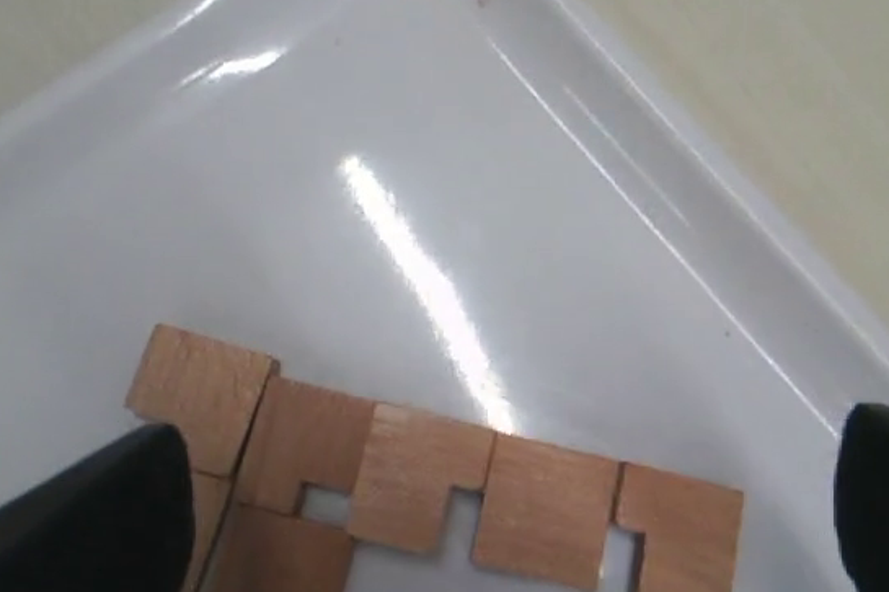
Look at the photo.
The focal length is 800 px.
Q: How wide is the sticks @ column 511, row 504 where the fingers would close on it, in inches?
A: Approx. 1.0 inches.
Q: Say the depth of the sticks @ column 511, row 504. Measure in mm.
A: Approx. 160 millimeters.
